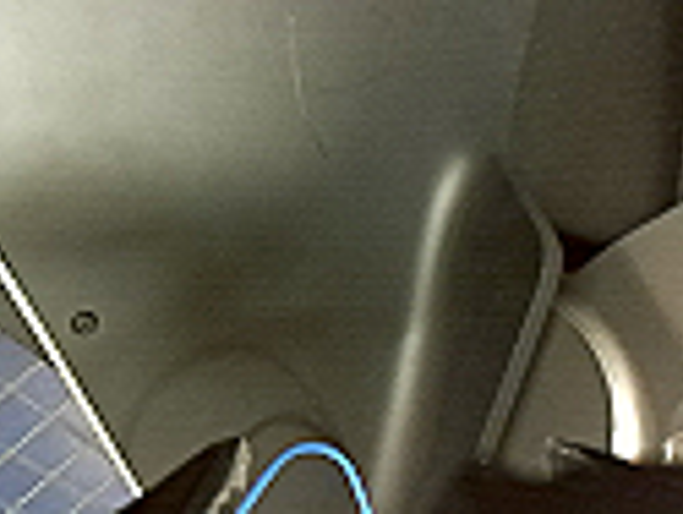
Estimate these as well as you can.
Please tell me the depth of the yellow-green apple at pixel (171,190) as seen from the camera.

I can't spot any yellow-green apple.

is the grey panel at pixel (226,205) further away than 42 centimeters from cam
Write 1 for yes and 0 for no.

0

